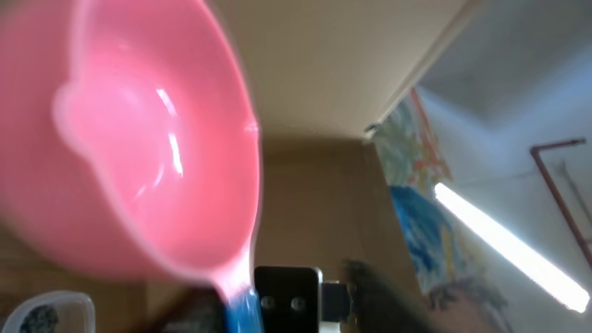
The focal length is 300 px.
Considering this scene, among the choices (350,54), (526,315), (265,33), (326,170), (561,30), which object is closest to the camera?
(265,33)

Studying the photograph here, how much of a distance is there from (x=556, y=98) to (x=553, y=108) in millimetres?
83

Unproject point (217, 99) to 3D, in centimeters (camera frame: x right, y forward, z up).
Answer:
(-2.7, 10.2, 2.3)

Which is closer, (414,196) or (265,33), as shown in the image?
(265,33)

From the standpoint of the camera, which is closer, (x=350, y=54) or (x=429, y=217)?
(x=350, y=54)

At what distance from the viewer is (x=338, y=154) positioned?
103.0 cm

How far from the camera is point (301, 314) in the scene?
0.172 m

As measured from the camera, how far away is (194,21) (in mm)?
92

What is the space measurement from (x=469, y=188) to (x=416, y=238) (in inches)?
25.72

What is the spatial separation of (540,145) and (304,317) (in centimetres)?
308.4

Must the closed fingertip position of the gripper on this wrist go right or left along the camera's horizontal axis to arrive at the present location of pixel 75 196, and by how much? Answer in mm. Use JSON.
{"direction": "left", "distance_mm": 39}

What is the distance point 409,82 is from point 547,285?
1.559 metres

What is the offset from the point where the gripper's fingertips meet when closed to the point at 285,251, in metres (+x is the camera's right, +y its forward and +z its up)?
(-0.034, 0.787, -0.212)

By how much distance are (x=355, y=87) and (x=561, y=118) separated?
2.687 meters

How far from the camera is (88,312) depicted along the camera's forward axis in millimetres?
470

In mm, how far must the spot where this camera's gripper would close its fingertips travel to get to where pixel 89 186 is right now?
63

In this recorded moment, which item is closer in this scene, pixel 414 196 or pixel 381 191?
pixel 381 191

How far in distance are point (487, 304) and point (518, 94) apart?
1946mm

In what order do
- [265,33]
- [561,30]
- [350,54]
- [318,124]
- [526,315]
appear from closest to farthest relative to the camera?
[265,33] < [350,54] < [318,124] < [526,315] < [561,30]

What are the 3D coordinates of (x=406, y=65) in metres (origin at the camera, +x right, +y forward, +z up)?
(0.244, 0.668, 0.229)

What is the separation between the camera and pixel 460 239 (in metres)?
2.555

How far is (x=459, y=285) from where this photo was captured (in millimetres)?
2043

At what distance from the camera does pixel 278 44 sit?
1.656ft

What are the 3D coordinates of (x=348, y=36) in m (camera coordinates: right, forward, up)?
(0.091, 0.534, 0.234)

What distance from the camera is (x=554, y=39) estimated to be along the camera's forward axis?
2.383 meters

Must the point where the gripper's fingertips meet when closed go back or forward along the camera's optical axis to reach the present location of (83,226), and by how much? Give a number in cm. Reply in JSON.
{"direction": "back", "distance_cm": 4.2}

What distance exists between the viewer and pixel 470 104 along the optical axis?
3.041m
